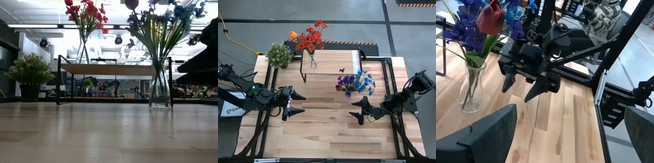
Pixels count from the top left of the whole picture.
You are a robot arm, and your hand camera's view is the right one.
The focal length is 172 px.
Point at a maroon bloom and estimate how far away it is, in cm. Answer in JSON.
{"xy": [491, 17], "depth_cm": 26.8}
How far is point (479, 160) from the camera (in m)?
0.065
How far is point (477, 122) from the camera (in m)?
0.078
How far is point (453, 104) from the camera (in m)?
0.447
